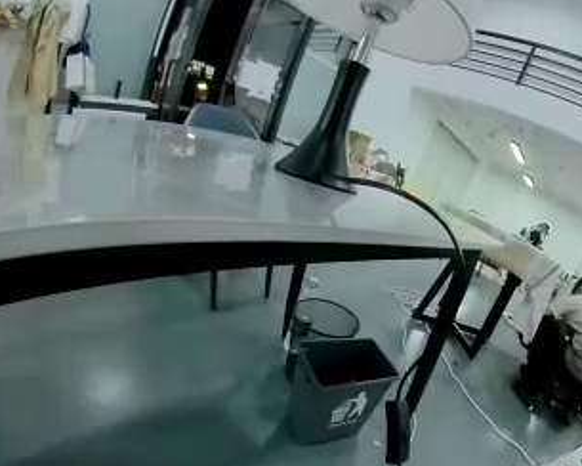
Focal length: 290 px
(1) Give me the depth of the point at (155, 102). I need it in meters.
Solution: About 2.810 m
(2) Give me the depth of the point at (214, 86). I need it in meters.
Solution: About 3.536 m
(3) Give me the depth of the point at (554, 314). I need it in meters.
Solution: About 1.055 m
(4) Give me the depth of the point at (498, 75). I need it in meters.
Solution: About 3.626 m
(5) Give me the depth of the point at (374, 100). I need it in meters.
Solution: About 4.335 m
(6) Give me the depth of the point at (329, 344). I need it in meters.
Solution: About 0.777 m
